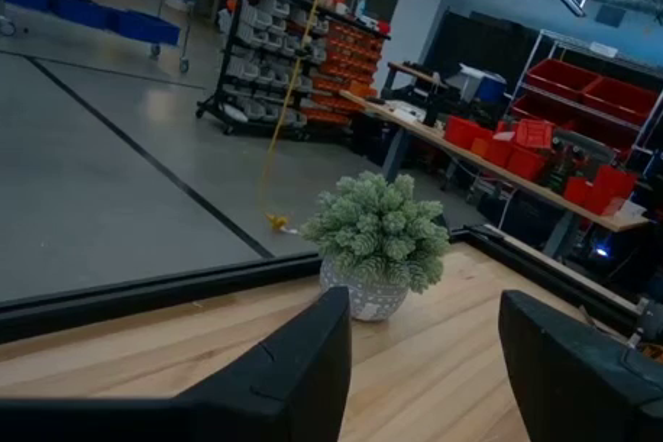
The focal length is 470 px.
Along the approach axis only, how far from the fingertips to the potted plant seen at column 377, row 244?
30.0 cm.
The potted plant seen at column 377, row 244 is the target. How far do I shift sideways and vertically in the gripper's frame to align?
It's 2.4 cm left and 9.9 cm down in the gripper's frame.
